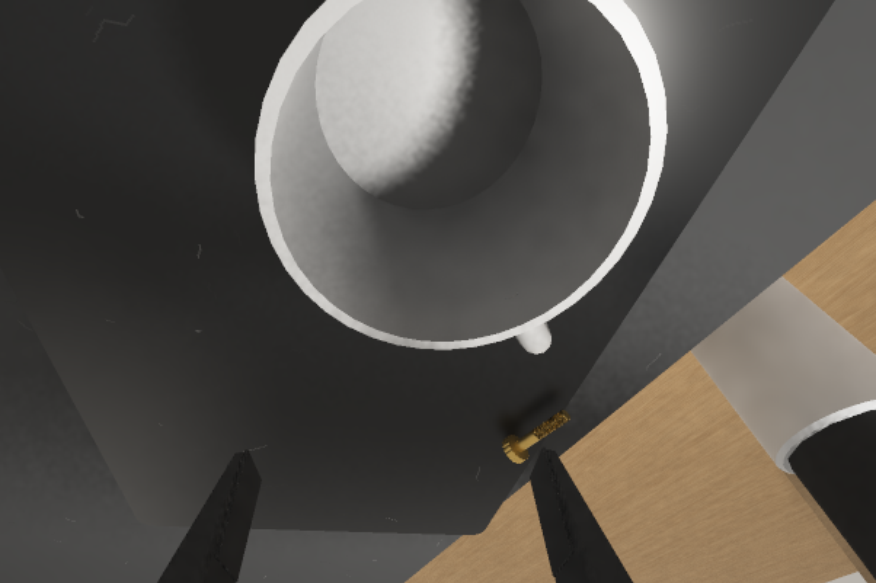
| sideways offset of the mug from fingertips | right: 25 mm |
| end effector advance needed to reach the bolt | 94 mm |
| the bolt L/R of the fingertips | right |
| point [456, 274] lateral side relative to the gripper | right |
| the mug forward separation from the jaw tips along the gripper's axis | 105 mm |
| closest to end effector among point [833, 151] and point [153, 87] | point [153, 87] |
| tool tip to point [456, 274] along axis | 56 mm |
